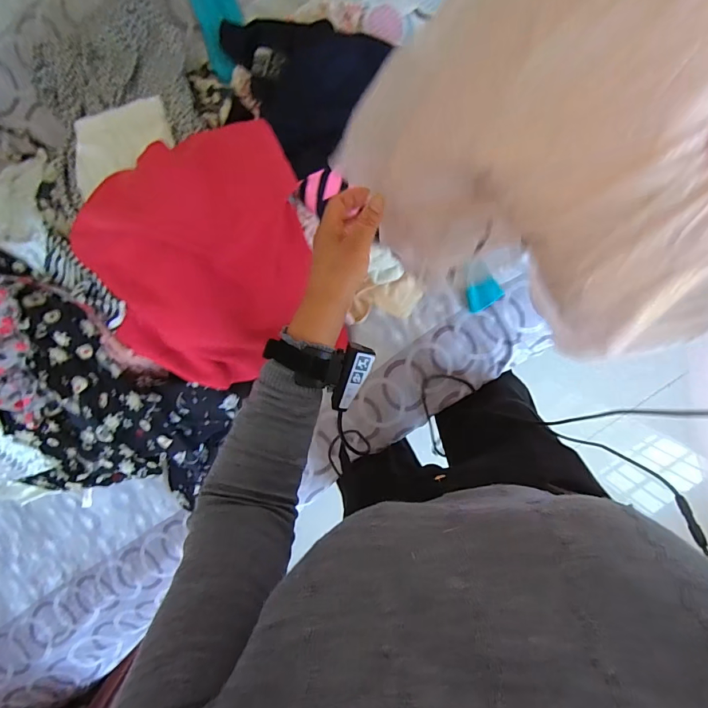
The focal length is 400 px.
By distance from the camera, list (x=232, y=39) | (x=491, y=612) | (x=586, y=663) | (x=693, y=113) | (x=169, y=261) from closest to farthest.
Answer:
(x=586, y=663) < (x=491, y=612) < (x=693, y=113) < (x=169, y=261) < (x=232, y=39)

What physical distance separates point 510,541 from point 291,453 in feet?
0.701

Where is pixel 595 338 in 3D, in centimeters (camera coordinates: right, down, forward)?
(18.1, -1.2, 29.9)

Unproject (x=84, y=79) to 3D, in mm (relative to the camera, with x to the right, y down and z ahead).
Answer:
(-449, -458, 665)

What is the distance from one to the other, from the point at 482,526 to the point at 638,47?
277 mm

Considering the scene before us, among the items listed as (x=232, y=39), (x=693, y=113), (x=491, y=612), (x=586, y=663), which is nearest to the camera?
(x=586, y=663)

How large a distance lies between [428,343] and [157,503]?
0.679 metres

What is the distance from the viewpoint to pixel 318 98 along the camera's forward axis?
684 millimetres

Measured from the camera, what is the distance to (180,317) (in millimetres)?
639

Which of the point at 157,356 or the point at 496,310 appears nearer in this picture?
the point at 157,356

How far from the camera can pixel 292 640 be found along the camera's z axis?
198 millimetres

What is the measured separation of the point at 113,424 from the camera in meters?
0.667

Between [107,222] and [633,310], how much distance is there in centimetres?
66.5

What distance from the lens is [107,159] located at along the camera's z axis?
614mm

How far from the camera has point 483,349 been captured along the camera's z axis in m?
0.782

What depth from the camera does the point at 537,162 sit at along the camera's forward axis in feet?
0.825

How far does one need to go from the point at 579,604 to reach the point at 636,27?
29.6 cm

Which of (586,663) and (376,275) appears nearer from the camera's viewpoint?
(586,663)

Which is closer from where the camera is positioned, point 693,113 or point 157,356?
point 693,113

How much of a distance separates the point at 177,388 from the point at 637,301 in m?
0.689

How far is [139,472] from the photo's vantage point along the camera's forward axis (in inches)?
30.20

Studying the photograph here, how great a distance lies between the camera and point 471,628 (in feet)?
0.598

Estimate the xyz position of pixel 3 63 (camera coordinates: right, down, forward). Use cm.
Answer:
(-63.1, -52.4, 71.9)
